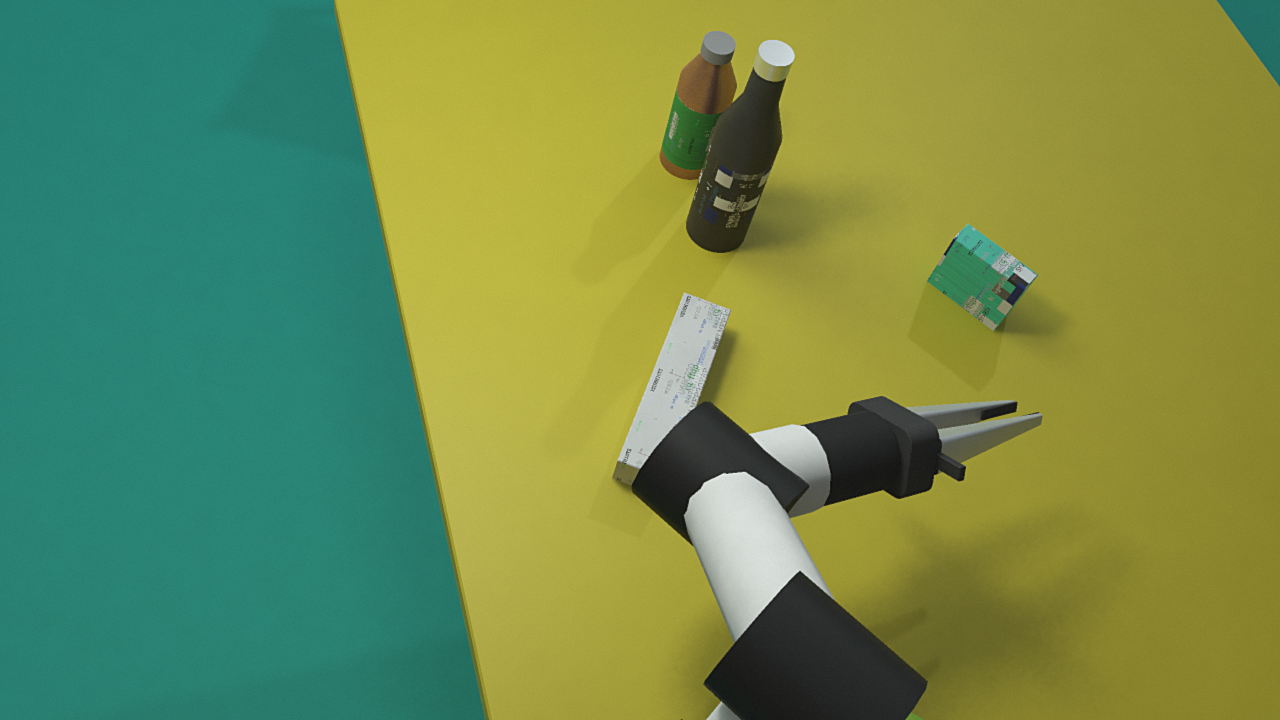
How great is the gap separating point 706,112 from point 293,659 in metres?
1.094

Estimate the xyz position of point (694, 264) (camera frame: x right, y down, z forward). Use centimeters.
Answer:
(5.2, -9.1, 111.7)

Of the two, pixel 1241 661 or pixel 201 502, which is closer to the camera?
pixel 1241 661

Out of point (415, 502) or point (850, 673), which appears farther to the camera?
point (415, 502)

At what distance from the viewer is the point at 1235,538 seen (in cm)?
105.1

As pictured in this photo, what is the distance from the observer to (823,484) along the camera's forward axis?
798 mm

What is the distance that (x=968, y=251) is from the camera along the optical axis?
1091mm

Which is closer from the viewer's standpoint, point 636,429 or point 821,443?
point 821,443

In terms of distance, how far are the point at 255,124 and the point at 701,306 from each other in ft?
4.908

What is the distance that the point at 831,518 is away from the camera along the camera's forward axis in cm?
99.6

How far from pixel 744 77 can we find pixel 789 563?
2.373ft

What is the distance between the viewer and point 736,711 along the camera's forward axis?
2.056ft

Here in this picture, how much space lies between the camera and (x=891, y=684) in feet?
1.971

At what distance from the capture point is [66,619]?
1709mm

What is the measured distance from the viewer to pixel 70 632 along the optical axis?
1.700 m

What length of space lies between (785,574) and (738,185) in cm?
46.9

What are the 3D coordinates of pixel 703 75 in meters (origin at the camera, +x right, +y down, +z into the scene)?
(0.058, -0.260, 1.068)

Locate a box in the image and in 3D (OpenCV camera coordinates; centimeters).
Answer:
(981, 277), at (32.1, -7.8, 110.0)
